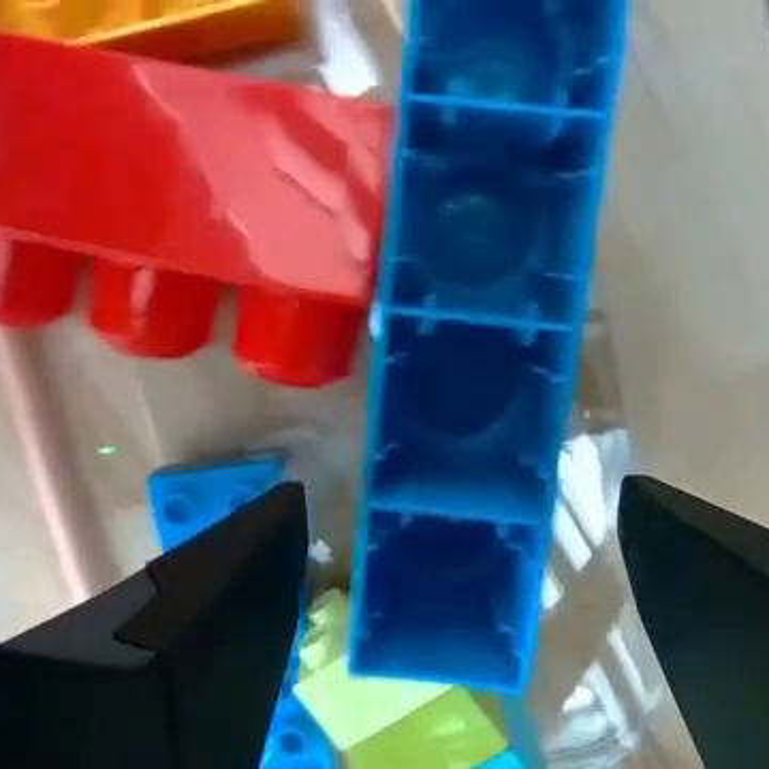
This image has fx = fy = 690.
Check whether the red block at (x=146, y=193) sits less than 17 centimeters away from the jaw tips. yes
